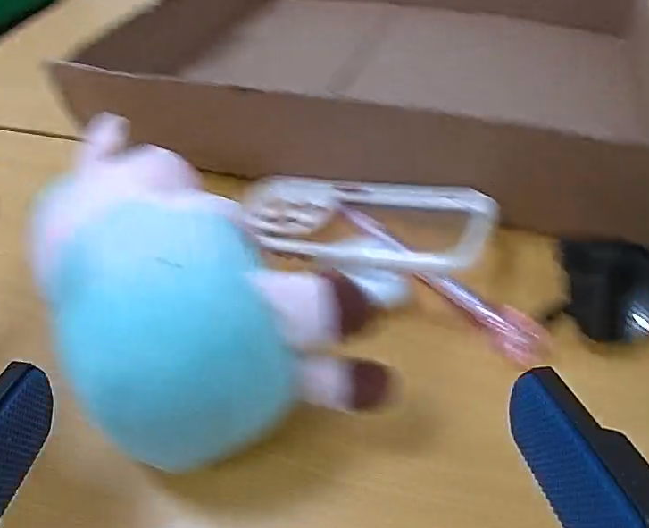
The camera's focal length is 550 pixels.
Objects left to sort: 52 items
**Question:** What is the depth value of the point at [159, 254]? [metres] A rough figure will do.
**Answer:** 0.18 m.

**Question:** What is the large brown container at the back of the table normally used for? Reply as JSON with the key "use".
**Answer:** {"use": "holding, storing or carrying things"}

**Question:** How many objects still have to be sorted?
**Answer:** 52 items

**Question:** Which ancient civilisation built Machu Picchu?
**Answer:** The Inca

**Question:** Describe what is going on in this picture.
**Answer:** Several items lie on a light wooden table in front of an open cardboard box, seen from between two blue and black gripper fingers. A soft toy is nearest the camera, with a white frame-like item, a pinkish clear stick and a black object beyond it. The picture is somewhat blurry.

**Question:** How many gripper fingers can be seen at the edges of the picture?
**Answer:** There are two gripper fingers.

